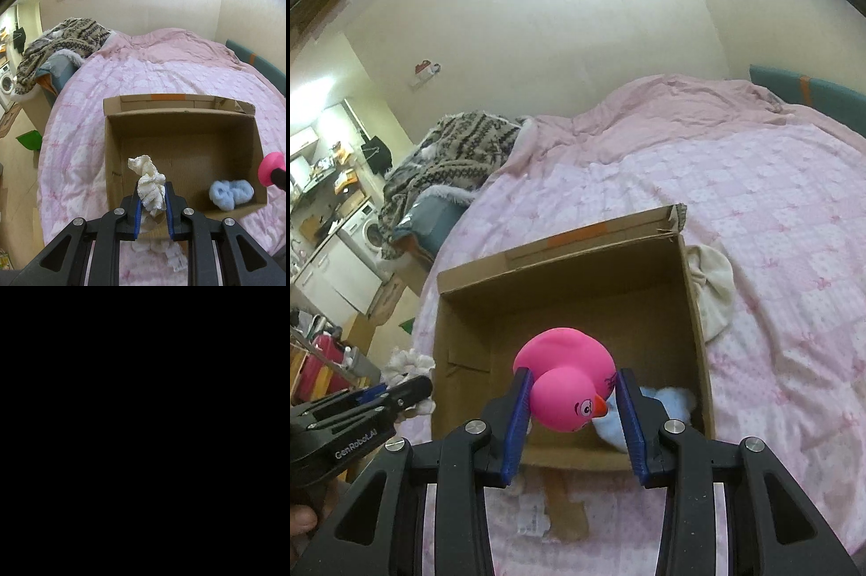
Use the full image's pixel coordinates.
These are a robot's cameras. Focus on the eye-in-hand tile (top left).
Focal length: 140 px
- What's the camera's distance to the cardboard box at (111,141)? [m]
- ~0.212 meters.
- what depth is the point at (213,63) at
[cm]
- ~80.8 centimeters.
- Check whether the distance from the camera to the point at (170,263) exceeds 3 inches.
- Yes.
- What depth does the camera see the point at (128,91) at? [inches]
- ~19.3 inches.
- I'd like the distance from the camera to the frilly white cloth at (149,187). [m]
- ~0.100 meters.
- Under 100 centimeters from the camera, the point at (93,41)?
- Yes.
